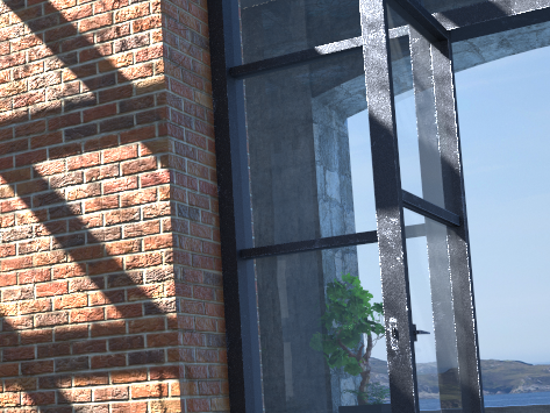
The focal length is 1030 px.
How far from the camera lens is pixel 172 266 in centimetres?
411

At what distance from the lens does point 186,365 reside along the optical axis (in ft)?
13.4

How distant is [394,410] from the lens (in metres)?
3.23

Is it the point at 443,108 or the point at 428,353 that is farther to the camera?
the point at 443,108

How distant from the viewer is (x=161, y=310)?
13.4 ft

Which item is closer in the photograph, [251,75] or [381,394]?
[381,394]

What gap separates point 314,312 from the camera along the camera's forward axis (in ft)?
14.2

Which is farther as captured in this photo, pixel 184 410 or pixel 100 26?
pixel 100 26

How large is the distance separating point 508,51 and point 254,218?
4.12 m

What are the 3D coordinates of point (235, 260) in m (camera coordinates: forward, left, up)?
(4.43, 0.17, -0.23)

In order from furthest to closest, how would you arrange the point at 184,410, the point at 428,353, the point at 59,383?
the point at 59,383, the point at 184,410, the point at 428,353

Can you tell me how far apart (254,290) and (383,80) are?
137 cm

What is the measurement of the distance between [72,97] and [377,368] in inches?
68.3

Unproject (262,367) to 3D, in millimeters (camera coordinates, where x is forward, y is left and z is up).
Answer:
(4391, 55, -689)

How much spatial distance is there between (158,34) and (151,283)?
1034 millimetres

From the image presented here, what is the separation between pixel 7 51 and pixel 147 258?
49.1 inches

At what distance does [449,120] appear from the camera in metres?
4.10

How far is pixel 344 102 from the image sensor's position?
4.40 metres

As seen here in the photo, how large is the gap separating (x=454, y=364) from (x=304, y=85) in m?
1.42

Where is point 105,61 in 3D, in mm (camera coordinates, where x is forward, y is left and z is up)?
(4402, 725, 618)

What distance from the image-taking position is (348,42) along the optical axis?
4.39 meters

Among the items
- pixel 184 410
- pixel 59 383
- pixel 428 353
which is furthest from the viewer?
pixel 59 383

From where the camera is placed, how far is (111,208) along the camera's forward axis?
4.28 metres
